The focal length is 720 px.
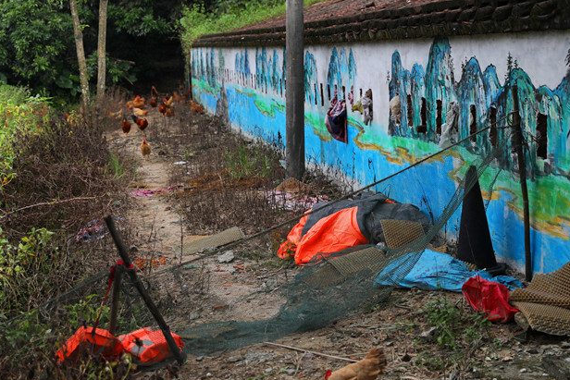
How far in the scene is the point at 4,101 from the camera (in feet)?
52.1

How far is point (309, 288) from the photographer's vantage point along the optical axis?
548 centimetres

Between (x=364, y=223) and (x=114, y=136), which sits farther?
(x=114, y=136)

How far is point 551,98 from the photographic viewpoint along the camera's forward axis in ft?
17.5

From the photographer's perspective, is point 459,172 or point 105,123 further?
point 105,123

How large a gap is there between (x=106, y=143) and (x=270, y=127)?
3.45 m

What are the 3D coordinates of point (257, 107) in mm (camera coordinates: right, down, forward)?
(-611, -1842, 15998)

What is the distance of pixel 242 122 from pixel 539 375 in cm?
1388

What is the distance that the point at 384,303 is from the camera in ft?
19.3

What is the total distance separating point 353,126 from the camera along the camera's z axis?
9686 mm

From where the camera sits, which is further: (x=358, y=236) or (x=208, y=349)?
(x=358, y=236)

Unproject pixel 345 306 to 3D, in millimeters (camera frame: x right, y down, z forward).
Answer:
(465, 895, 5508)

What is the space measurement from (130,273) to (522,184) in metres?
3.11

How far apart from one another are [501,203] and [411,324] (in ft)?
4.86

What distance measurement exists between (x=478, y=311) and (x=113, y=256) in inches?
132

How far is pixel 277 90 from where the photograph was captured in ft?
45.7

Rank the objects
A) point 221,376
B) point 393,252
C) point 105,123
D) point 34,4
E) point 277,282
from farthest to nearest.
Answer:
1. point 34,4
2. point 105,123
3. point 277,282
4. point 393,252
5. point 221,376

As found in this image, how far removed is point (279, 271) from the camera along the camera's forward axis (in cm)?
706

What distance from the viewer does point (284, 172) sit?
1176cm

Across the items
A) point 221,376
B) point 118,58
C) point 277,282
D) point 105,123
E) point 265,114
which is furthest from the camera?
point 118,58

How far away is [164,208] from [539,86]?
6130 millimetres

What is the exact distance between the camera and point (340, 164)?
403 inches

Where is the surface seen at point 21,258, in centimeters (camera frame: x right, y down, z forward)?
(-207, 54, 560)
